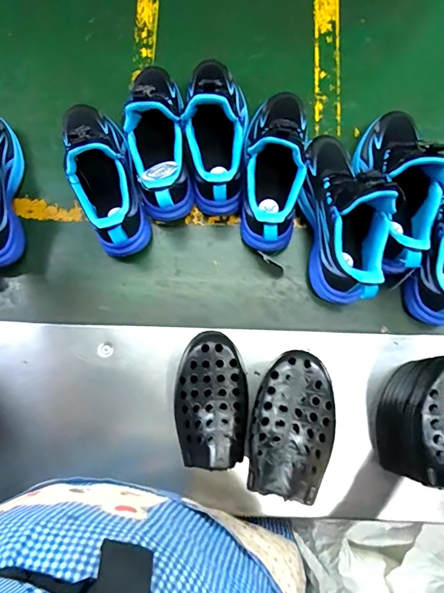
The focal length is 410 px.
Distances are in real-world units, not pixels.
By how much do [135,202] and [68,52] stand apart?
319mm

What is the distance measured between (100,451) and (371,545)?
56.0 cm

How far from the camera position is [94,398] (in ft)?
1.882

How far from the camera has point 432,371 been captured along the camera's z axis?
0.461 meters

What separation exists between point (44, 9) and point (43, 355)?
1.925 ft

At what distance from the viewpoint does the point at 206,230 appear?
624mm

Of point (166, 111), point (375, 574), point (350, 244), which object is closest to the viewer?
point (166, 111)

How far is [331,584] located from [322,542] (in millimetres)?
190

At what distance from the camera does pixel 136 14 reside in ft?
2.249

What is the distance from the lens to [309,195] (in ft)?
1.849

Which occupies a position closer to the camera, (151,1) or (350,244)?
(350,244)

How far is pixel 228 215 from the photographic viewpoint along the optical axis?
62.4 cm

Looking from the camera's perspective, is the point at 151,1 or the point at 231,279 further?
the point at 151,1

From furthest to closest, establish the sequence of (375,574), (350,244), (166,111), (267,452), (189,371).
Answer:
(375,574), (350,244), (166,111), (189,371), (267,452)

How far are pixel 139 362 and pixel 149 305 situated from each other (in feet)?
0.278

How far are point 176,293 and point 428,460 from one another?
37.6cm

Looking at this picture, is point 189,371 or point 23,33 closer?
point 189,371

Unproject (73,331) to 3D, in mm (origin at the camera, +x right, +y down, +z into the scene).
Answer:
(-206, 49, 571)

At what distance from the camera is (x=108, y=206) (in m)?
0.572

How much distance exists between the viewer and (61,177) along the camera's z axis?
0.643 meters

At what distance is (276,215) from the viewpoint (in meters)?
0.522

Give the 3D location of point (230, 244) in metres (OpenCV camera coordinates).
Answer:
(0.012, -0.078, 0.620)

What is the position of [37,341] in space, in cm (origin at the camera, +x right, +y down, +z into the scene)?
(-25.8, 6.3, 57.4)
